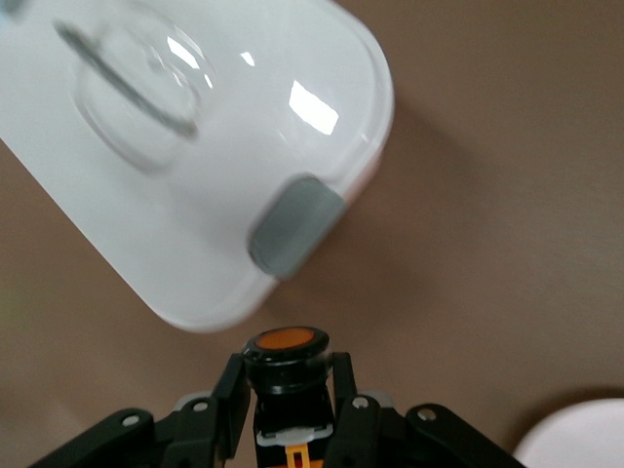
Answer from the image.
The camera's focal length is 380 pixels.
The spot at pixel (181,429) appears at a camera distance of 10 centimetres.
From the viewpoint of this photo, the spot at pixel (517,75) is 33 centimetres away.
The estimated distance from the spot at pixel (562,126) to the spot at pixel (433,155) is 11 centimetres.
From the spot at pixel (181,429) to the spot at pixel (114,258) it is 21 centimetres.
